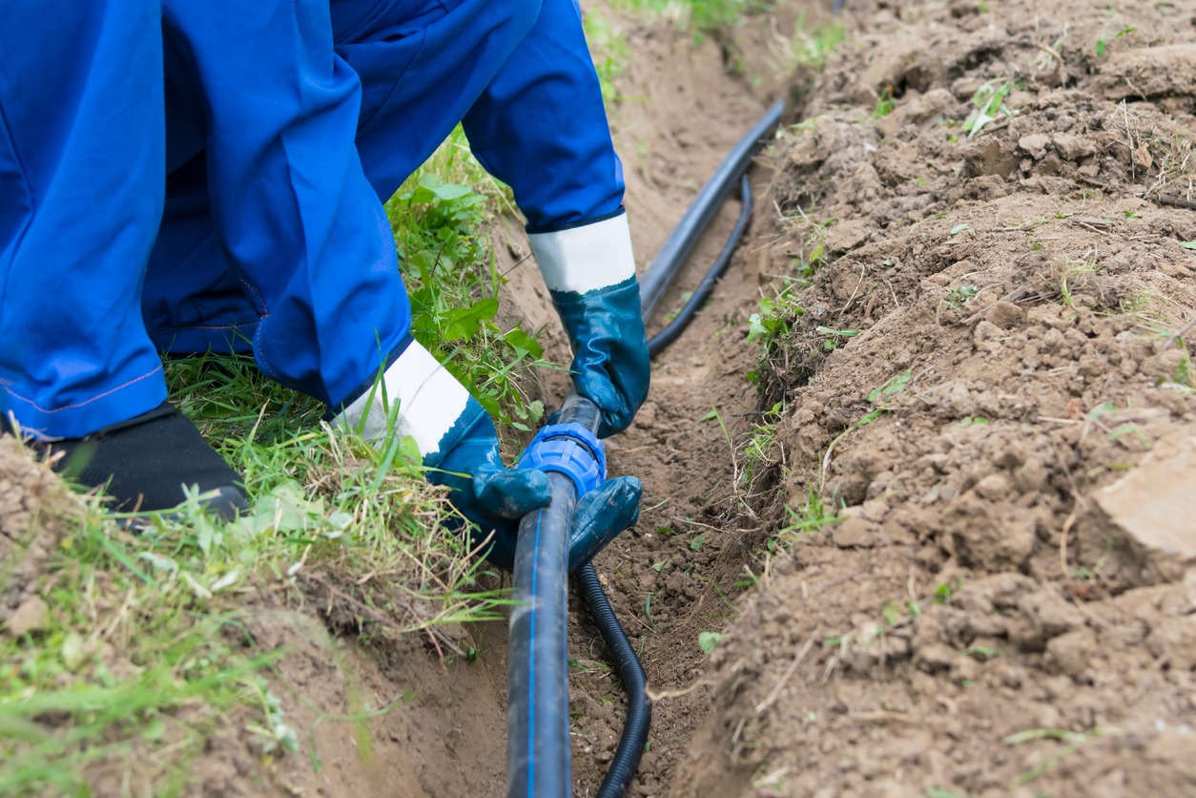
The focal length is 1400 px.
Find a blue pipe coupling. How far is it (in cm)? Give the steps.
Location: (568, 454)
Edge pixels: (531, 440), (606, 471)
Apparent size = sqrt((606 - 531)**2 + (471 - 440)**2) = 81 px
True size ~ 7.5 cm
Depth = focal length * true size / apparent size = 1400 * 7.5 / 81 = 129.6 cm
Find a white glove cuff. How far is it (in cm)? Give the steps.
Location: (412, 400)
Edge pixels: (337, 425), (463, 386)
Apparent size = sqrt((463 - 337)**2 + (425 - 386)**2) = 132 px
True size ~ 11.8 cm
Depth = focal length * true size / apparent size = 1400 * 11.8 / 132 = 125.2 cm
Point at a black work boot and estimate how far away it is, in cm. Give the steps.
Location: (152, 464)
Edge pixels: (37, 443), (240, 481)
Apparent size = sqrt((240 - 37)**2 + (481 - 443)**2) = 207 px
True size ~ 16.8 cm
Depth = focal length * true size / apparent size = 1400 * 16.8 / 207 = 113.6 cm
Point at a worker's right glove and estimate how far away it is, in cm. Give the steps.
Location: (475, 454)
Edge pixels: (370, 390), (608, 538)
Apparent size = sqrt((608 - 370)**2 + (538 - 390)**2) = 280 px
True size ~ 25.2 cm
Depth = focal length * true size / apparent size = 1400 * 25.2 / 280 = 126.0 cm
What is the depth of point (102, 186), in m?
1.099
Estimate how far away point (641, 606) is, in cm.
143.4
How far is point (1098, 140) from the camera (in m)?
1.562
